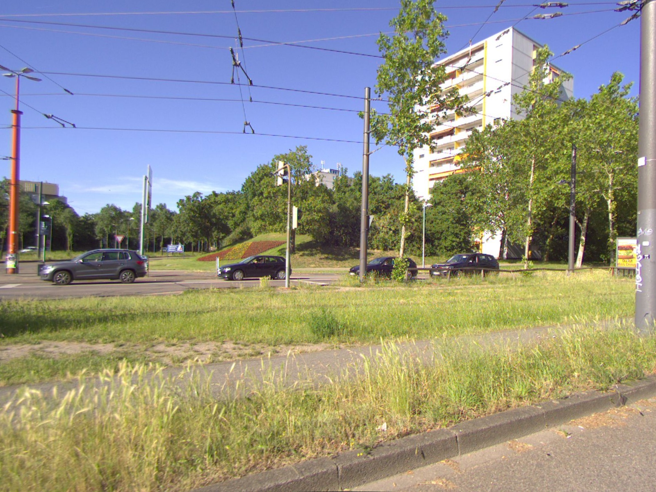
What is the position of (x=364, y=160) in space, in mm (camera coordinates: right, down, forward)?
(1612, -3590, 17642)

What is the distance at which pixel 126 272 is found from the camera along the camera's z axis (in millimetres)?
20266

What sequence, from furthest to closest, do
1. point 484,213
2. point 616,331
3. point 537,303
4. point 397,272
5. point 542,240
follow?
point 542,240
point 484,213
point 397,272
point 537,303
point 616,331

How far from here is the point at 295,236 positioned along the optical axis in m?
49.5

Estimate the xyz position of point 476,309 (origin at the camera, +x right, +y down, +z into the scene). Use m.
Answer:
(2.89, 1.18, 7.70)

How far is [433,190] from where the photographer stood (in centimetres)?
5486

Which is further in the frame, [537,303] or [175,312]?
[537,303]

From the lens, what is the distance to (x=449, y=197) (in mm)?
50775

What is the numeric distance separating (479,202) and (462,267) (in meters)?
32.5

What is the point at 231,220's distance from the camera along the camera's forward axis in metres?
66.9

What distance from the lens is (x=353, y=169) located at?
193 ft

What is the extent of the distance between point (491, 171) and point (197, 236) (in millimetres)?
44332

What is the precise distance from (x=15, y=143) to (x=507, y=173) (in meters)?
46.6

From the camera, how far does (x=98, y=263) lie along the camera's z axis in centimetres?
1978

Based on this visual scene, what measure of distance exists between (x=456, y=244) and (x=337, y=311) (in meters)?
45.6

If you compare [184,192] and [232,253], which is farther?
[184,192]

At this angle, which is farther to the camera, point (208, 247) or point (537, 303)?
point (208, 247)

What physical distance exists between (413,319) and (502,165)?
154 feet

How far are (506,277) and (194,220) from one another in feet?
146

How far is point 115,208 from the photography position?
62.3 m

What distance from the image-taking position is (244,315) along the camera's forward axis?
7775 millimetres

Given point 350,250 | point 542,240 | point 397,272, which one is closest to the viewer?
point 397,272

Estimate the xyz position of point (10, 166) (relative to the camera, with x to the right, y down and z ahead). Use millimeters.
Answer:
(-20347, -4913, 27052)
